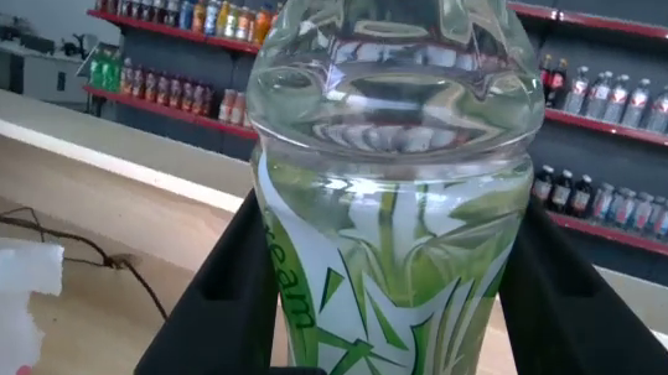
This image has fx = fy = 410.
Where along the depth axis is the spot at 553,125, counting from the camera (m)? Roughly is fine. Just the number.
1.70

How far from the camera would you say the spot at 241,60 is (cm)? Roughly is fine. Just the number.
213

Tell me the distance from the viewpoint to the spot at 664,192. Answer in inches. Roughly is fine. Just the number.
64

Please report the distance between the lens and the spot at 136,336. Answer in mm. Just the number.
439

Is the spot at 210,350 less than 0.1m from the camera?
Yes.

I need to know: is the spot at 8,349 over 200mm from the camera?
Yes.

